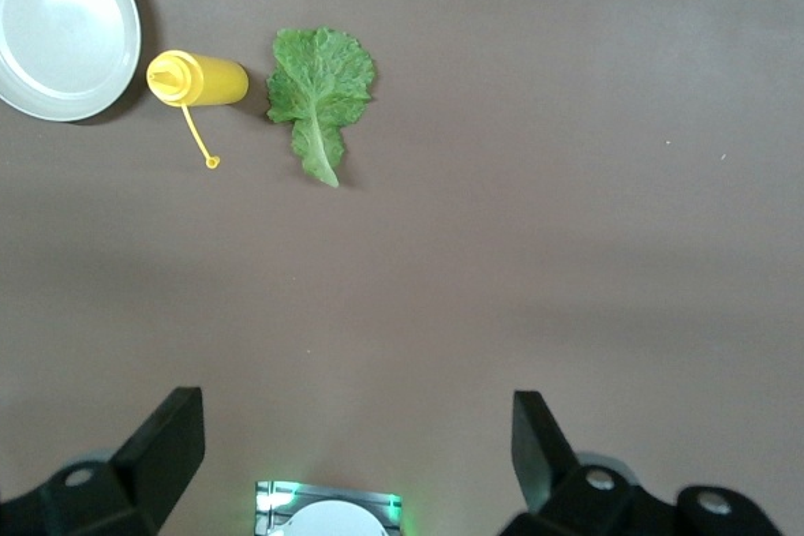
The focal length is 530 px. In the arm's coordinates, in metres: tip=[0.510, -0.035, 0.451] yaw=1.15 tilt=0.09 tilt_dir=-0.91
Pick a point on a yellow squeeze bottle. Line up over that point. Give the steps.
Yellow squeeze bottle: pixel (183, 79)
Where the gripper would land: (401, 184)
Offset right in the image ≈ -0.178 m
Offset up in the image ≈ 0.114 m
Image right, in the arm's axes = (cos(yaw), sin(yaw)) = (cos(1.15), sin(1.15)) = (0.408, 0.913)
Image up, in the arm's axes = (-sin(yaw), cos(yaw)) = (-0.913, 0.408)
Move = offset right × image right + offset up × image up = -0.178 × (0.408, 0.913) + 0.114 × (-0.913, 0.408) = (-0.177, -0.116) m
New position = tip + move = (0.510, -0.035) + (-0.177, -0.116) = (0.333, -0.151) m
Distance to move = √((-0.177)² + (-0.116)²) = 0.212 m
Lined up already (within 0.02 m)? 0.212 ≥ 0.02, so no
